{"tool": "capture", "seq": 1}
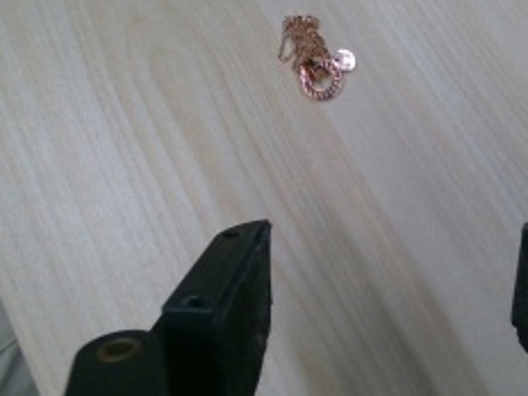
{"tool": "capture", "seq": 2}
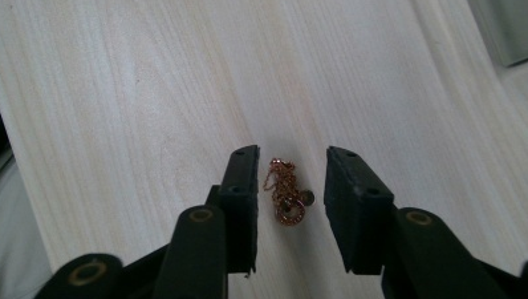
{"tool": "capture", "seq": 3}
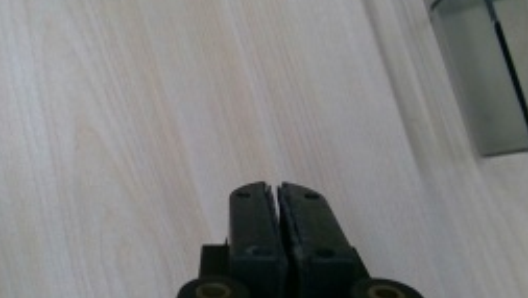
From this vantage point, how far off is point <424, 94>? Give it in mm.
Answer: 193 mm
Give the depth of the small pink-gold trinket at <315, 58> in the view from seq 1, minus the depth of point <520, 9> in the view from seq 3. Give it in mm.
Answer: -48 mm
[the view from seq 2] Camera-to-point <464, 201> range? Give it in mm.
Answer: 128 mm
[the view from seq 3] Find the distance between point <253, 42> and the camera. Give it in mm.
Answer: 189 mm
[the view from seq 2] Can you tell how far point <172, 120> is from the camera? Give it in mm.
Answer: 130 mm
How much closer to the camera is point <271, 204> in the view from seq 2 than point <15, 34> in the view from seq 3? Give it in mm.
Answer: 51 mm
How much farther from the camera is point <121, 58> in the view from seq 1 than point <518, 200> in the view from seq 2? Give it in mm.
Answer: 37 mm
